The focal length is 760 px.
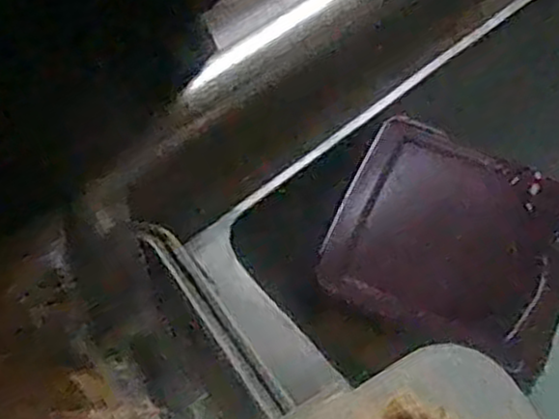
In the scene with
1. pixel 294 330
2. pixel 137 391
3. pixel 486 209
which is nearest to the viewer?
pixel 137 391

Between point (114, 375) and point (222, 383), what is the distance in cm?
5.5

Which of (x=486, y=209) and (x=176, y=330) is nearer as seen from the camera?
(x=176, y=330)

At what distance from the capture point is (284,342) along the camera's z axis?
19.80 inches

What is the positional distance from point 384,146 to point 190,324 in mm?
241

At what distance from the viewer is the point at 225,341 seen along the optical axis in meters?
0.413

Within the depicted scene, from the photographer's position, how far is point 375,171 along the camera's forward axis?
57.2 cm

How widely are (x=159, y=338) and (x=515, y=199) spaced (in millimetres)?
303

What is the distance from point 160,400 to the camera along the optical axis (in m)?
0.385

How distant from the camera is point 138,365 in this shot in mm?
393

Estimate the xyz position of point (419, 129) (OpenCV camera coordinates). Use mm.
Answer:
(109, -62, 589)

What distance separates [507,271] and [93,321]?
11.85 inches

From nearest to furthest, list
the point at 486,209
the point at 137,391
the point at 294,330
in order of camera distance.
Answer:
the point at 137,391 < the point at 294,330 < the point at 486,209

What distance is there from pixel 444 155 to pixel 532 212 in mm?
78

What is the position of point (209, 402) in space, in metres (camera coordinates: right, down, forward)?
(-0.036, 0.098, 0.389)

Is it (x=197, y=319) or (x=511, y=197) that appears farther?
(x=511, y=197)

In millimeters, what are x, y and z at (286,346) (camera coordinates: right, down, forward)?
(4, 90, 501)

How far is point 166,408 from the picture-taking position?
15.07 inches

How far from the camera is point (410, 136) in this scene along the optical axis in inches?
23.07

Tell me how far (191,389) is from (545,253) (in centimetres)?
29.6

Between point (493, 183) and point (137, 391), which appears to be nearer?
point (137, 391)

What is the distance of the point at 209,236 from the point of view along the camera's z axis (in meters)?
0.537

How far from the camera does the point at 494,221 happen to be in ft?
1.852
